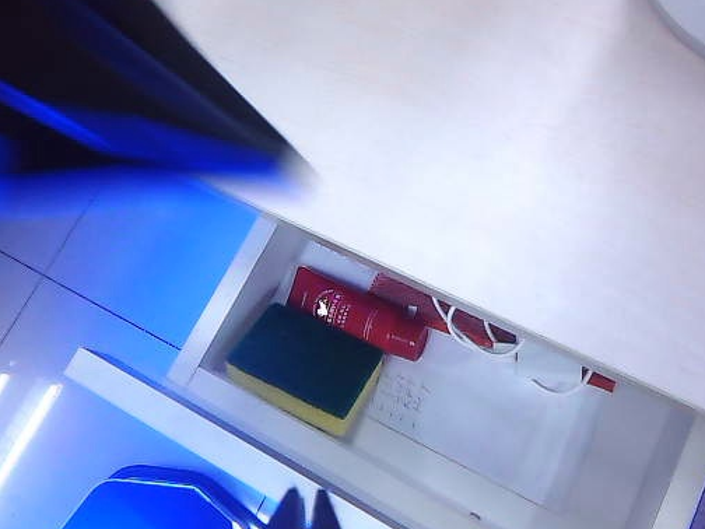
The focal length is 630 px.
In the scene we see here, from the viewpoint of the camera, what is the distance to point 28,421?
3.888 ft

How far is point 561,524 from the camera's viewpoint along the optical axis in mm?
462

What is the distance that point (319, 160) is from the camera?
1.321ft

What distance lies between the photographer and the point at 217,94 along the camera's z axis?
0.167m

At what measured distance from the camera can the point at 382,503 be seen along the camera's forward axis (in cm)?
43.0

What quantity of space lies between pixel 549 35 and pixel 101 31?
1.047 feet

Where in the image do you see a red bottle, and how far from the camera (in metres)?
(357, 311), 0.510 metres

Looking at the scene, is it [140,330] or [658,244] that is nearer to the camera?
[658,244]

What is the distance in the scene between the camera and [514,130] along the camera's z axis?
1.260 ft

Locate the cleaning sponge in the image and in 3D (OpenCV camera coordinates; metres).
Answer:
(305, 363), at (-0.035, 0.075, 0.485)

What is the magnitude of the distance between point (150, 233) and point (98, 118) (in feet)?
3.830

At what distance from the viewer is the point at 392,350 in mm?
500

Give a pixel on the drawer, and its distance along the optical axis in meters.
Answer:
(234, 283), 0.497 meters

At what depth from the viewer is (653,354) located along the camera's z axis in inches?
13.17

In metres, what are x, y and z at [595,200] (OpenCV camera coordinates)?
(0.139, -0.037, 0.363)

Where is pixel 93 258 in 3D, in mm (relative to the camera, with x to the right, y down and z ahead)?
(-508, -13, 1261)

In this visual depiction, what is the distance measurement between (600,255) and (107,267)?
1.086m

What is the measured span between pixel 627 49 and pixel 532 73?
0.058m

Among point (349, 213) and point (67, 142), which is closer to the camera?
point (67, 142)

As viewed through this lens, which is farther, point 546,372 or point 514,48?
point 546,372
